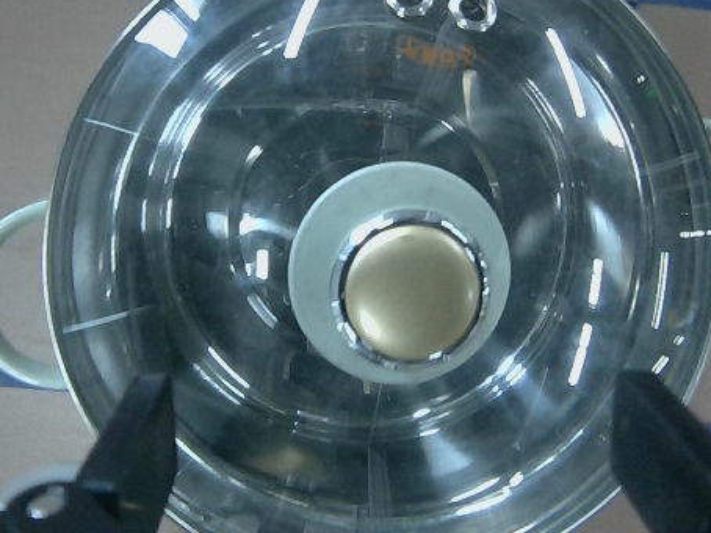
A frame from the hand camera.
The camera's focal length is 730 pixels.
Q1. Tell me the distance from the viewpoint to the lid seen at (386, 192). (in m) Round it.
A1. 0.22 m

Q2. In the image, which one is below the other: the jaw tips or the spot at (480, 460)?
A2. the spot at (480, 460)

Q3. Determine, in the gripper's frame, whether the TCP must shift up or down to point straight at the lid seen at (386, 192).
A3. up

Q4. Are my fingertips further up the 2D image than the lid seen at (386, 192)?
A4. no

